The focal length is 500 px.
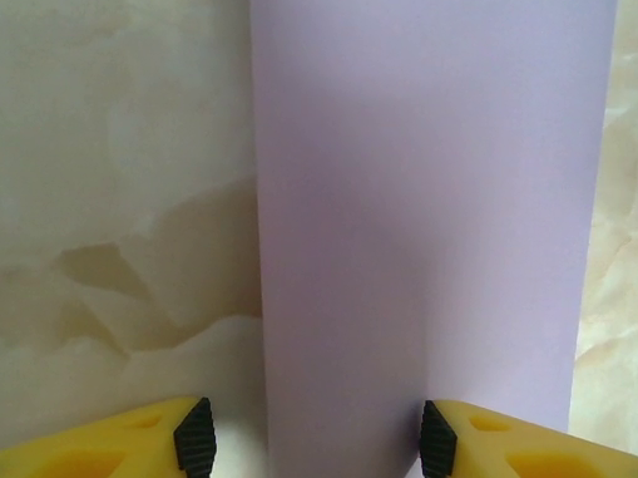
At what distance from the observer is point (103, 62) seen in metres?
0.07

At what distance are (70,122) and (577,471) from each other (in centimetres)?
9.0

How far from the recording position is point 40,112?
7.2 cm

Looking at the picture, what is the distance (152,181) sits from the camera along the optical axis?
0.08 meters

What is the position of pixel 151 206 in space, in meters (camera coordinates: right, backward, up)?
(-0.028, -0.081, 0.005)

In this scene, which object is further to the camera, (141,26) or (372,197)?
(372,197)

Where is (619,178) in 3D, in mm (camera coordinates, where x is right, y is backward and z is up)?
(78, -127, 16)

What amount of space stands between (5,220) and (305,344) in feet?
0.18

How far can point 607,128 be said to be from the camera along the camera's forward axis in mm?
121

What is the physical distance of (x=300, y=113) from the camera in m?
0.09

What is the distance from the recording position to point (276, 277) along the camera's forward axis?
0.303 ft

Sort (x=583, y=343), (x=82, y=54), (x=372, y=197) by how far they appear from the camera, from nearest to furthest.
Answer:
(x=82, y=54) → (x=372, y=197) → (x=583, y=343)

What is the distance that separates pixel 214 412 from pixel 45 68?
66 mm

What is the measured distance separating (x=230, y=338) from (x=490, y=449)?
0.05 meters

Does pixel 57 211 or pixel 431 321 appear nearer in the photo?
pixel 57 211

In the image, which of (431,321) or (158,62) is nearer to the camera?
(158,62)

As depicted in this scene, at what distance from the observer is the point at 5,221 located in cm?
7.3

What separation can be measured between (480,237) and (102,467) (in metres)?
0.09

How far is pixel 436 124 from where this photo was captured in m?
0.10

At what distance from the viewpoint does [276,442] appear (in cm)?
10.0

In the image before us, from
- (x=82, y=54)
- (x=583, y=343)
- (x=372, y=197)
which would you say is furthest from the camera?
(x=583, y=343)

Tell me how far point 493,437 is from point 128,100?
7.6 cm

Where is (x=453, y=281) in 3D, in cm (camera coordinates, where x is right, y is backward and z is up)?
(2.9, -10.8, -0.9)
